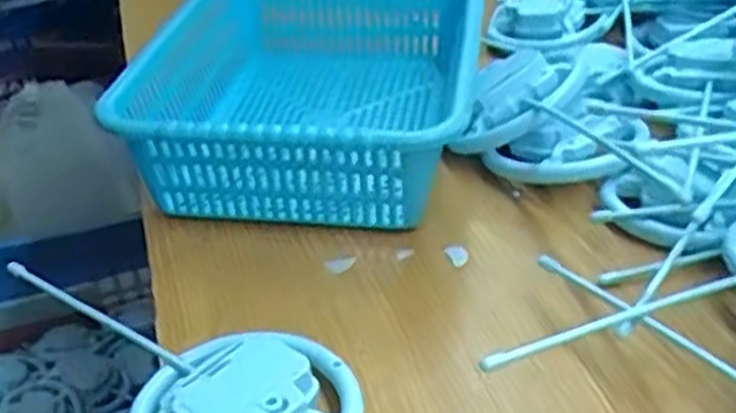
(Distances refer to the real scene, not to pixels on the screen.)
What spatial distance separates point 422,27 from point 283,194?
0.939ft

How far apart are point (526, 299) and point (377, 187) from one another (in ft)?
0.351

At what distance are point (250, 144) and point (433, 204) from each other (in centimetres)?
12.6

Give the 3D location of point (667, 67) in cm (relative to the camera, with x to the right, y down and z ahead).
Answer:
(21.1, -9.8, 61.8)

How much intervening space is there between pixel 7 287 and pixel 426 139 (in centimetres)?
84.2

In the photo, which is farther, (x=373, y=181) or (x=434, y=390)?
(x=373, y=181)

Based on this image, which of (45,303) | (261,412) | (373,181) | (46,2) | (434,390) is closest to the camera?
(261,412)

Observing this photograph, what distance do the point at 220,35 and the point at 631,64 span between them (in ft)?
1.058

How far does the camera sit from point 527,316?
1.538 feet

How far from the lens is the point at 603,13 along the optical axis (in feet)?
2.482

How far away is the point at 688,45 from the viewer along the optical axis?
2.130ft

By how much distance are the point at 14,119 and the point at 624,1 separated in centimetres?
148.2

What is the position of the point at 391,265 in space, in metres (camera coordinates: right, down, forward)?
(0.014, 0.035, 0.508)

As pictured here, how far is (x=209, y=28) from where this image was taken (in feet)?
2.259

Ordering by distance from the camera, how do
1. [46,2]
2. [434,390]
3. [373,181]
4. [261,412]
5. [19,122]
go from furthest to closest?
1. [46,2]
2. [19,122]
3. [373,181]
4. [434,390]
5. [261,412]

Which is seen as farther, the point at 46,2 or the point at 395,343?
the point at 46,2

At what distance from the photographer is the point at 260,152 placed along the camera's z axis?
19.76 inches

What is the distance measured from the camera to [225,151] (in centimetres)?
50.4

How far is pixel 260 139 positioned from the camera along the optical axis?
486 mm

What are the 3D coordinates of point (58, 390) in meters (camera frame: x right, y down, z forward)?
(-0.377, 0.224, 1.026)

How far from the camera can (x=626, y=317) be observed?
1.328ft

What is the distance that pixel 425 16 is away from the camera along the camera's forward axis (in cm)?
74.7

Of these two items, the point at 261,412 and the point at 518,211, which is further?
the point at 518,211
